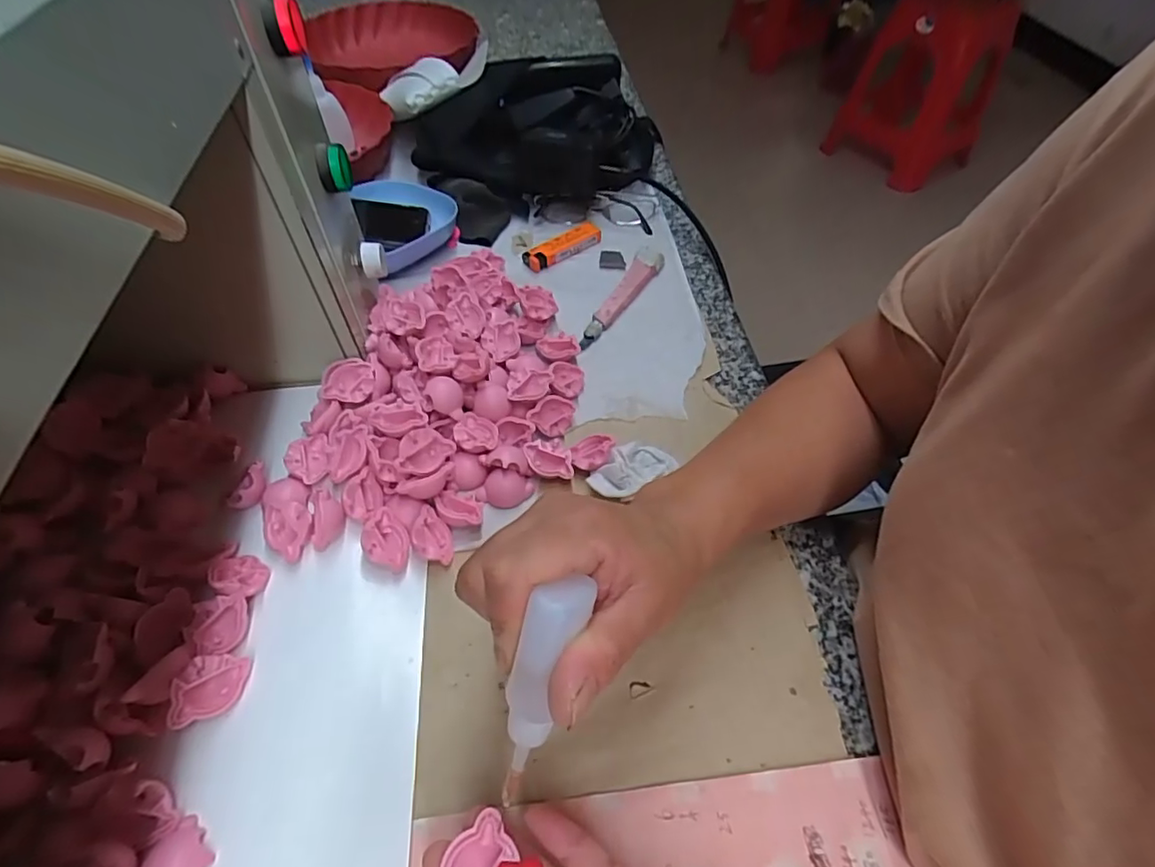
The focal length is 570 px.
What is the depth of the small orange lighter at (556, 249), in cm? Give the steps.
Endpoints: (526, 265), (598, 227)
True size ~ 7.8 cm
Apparent size = sqrt((598 - 526)**2 + (265 - 227)**2) = 81 px
Depth = focal length * true size / apparent size = 570 * 7.8 / 81 = 54.9 cm
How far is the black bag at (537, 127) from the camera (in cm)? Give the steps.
Endpoints: (412, 154), (660, 140)
True size ~ 26.9 cm
Apparent size = sqrt((660 - 412)**2 + (154 - 140)**2) = 248 px
Depth = focal length * true size / apparent size = 570 * 26.9 / 248 = 61.8 cm
